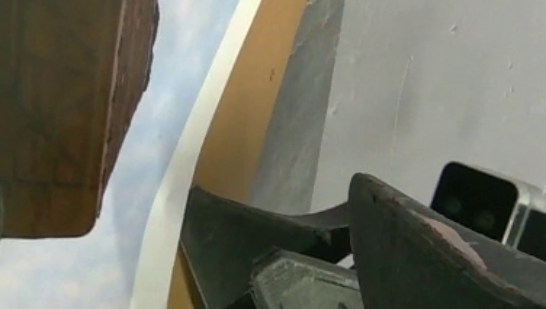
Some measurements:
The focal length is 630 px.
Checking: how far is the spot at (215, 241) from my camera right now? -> around 24.9 centimeters
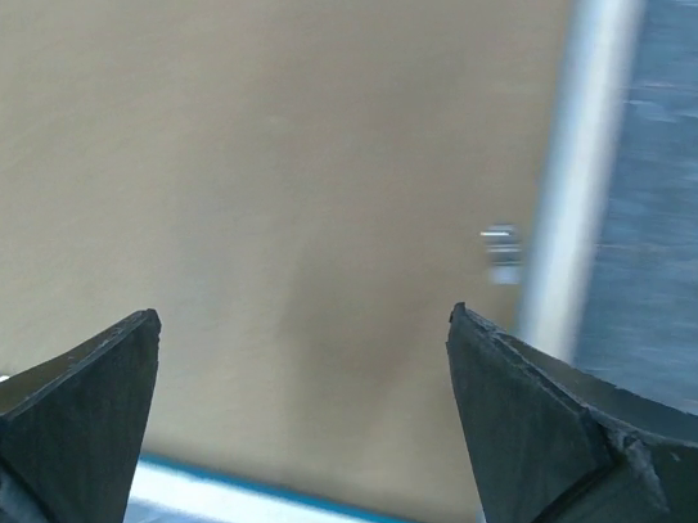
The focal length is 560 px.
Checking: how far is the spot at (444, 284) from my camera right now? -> around 22.1 centimeters
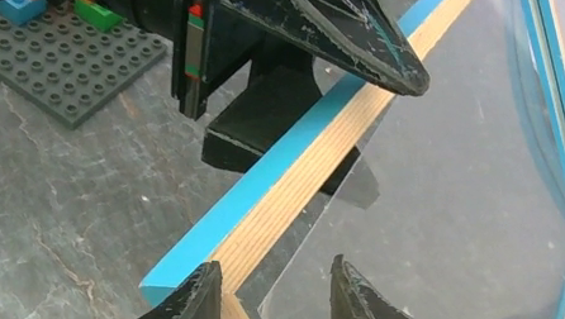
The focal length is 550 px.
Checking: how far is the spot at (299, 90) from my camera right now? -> around 26.6 centimeters
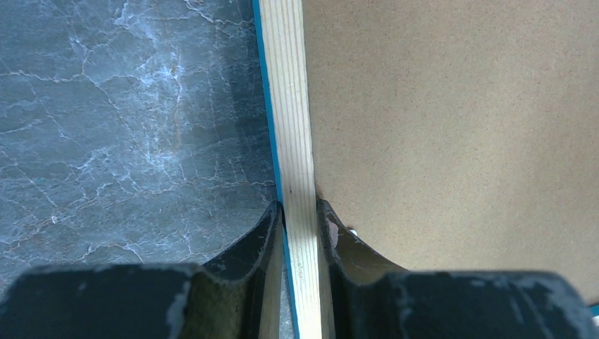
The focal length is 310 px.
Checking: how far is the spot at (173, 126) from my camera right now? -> around 12.7 centimeters
